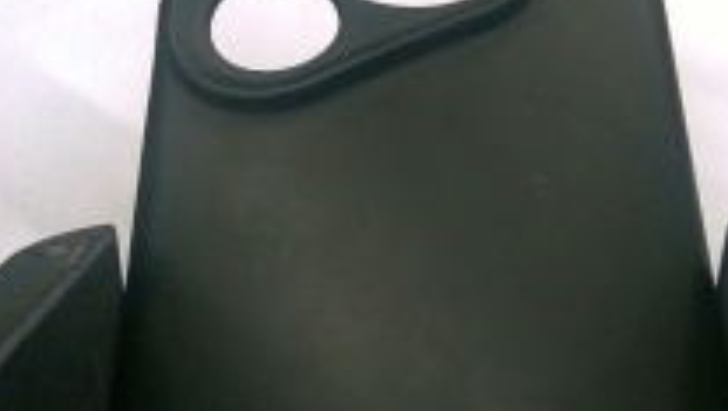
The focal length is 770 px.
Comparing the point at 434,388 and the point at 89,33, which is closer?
the point at 434,388

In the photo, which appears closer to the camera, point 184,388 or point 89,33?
point 184,388

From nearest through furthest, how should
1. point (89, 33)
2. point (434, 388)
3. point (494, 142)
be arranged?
point (434, 388)
point (494, 142)
point (89, 33)

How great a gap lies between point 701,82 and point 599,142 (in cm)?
12.3

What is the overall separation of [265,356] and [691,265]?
60mm

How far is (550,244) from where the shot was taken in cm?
10.8

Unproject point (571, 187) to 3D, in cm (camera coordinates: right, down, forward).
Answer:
(3.1, -0.2, 11.5)

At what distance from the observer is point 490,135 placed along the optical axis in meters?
0.122

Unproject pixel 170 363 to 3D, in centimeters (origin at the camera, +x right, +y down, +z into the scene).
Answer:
(-2.5, 2.1, 9.9)

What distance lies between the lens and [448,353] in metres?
0.099

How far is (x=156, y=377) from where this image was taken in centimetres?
9.8

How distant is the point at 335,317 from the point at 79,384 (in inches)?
1.32

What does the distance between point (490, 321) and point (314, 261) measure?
1.00 inches

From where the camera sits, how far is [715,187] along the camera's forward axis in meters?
0.205

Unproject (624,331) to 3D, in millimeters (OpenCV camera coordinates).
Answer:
(35, 17, 100)

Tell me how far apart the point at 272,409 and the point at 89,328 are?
0.024 metres

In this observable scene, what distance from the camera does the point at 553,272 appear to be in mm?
105

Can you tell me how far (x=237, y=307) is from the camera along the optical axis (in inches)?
4.04

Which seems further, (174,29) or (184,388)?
(174,29)

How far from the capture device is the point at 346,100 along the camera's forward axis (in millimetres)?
128

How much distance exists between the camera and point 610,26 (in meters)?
0.140

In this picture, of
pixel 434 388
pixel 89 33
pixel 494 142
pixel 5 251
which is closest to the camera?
pixel 434 388

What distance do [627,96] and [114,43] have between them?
0.238 m
